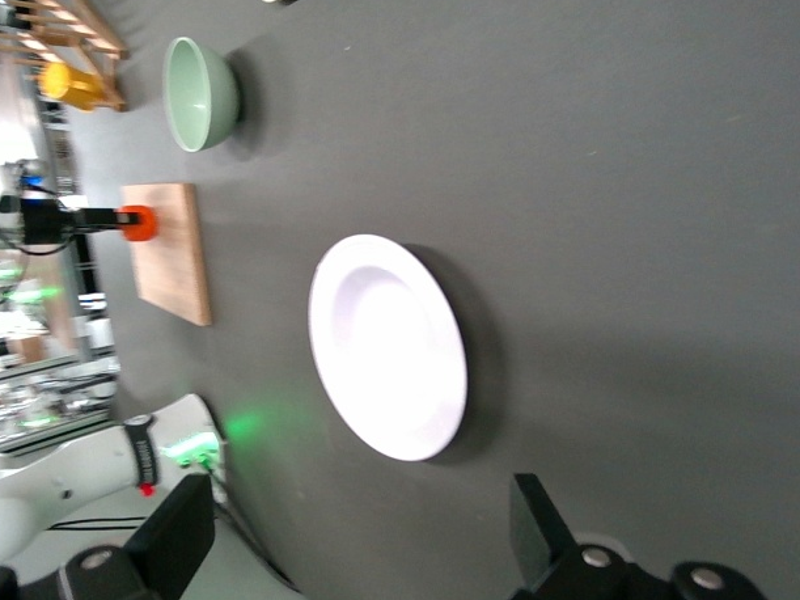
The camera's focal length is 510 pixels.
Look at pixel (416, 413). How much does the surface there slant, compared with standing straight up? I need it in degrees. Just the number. 67
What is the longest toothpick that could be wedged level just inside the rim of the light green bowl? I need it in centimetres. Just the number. 13.2
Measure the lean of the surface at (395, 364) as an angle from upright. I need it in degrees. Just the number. 87
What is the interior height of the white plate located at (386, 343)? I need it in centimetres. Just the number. 2.7
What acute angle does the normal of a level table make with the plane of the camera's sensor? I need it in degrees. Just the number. 42
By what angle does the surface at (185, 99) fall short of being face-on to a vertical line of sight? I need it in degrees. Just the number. 31
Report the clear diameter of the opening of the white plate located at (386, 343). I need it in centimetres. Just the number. 19.8
